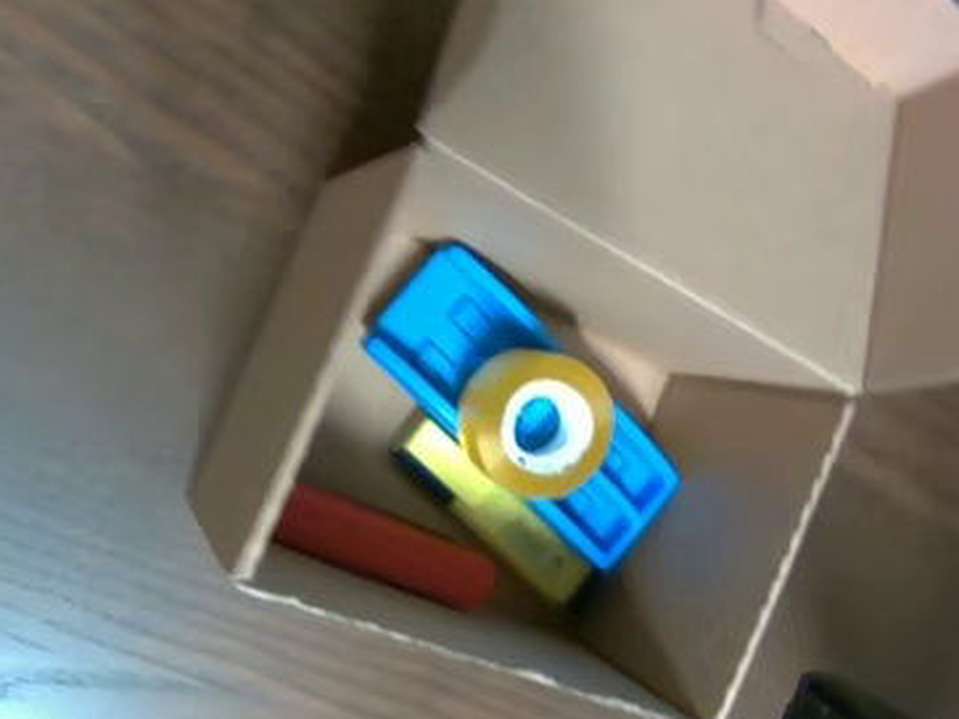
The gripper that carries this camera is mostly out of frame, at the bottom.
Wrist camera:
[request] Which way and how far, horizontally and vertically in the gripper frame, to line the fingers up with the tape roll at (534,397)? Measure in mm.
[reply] 60 millimeters right / 65 millimeters down
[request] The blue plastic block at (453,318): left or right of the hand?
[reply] right
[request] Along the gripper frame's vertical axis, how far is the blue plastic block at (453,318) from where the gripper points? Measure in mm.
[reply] 40 millimeters down
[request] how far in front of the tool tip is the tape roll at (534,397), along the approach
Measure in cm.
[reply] 22.0 centimeters
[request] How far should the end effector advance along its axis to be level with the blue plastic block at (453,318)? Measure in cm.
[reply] 23.8 centimeters
